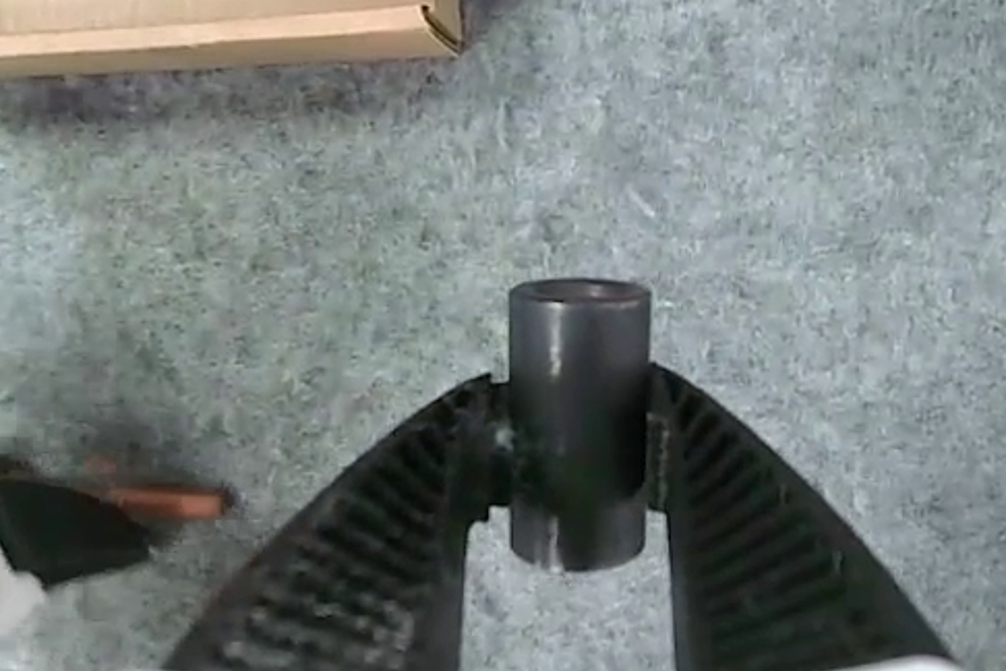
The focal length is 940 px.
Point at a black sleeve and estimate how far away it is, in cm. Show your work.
Location: (576, 338)
Edges: (578, 278), (578, 570)
Apparent size = 570 - 278 = 292 px
Physical size ≈ 3.9 cm
Depth = focal length * physical size / apparent size = 940 * 3.9 / 292 = 12.6 cm
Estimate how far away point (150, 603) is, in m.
0.275
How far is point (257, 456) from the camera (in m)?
0.270
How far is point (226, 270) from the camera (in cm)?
26.4
